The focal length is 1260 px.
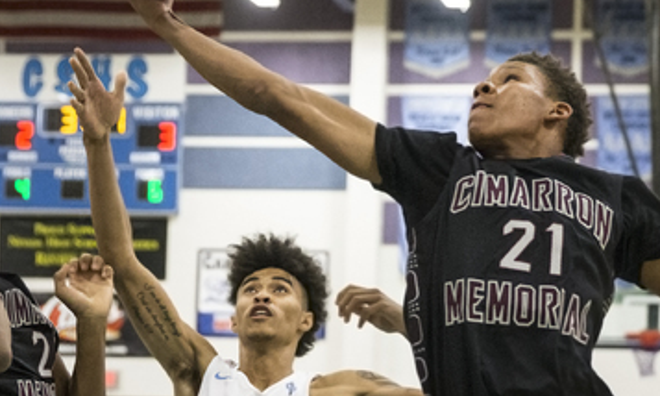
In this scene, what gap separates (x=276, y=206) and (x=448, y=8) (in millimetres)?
3213

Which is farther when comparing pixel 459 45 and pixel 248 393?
pixel 459 45

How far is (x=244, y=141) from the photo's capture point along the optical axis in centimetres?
1582

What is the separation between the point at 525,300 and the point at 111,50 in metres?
13.9

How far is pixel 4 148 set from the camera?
16.0 meters

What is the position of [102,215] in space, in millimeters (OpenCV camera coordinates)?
(-766, 60, 4354)

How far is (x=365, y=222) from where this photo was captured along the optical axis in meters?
15.4

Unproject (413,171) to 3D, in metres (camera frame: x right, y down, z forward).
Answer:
(0.21, -0.07, 3.26)

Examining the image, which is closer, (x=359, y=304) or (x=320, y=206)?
(x=359, y=304)

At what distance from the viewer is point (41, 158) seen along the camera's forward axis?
15.9 m

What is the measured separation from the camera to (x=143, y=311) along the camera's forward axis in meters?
4.68

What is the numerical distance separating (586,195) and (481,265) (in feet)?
1.21

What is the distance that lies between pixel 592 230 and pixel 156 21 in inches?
50.0

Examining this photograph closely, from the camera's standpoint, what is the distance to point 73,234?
53.0ft

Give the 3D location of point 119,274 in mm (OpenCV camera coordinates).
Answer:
(-754, 277, 4613)

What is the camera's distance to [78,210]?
52.5 feet

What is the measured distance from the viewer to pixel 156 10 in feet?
11.2

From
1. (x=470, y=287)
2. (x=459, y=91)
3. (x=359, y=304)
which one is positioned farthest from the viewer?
(x=459, y=91)

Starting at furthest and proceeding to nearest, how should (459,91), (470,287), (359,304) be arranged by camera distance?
(459,91) → (359,304) → (470,287)

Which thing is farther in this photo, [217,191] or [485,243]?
[217,191]

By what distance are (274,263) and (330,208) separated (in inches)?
410

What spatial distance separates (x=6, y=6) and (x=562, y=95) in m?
13.8

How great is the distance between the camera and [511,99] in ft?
11.1
